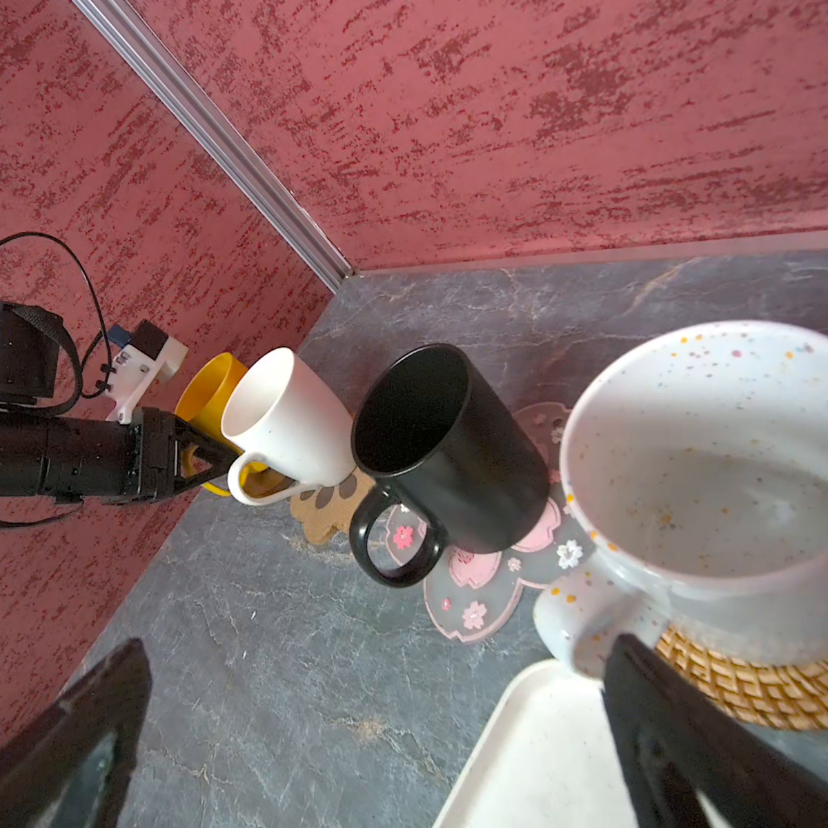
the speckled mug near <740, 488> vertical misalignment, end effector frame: 4cm down
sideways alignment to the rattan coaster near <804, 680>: 16cm to the right
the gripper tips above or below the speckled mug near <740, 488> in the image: Below
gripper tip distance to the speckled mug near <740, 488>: 21cm
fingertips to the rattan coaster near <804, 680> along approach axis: 5cm
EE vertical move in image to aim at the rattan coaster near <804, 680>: Down
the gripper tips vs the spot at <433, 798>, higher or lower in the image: Higher
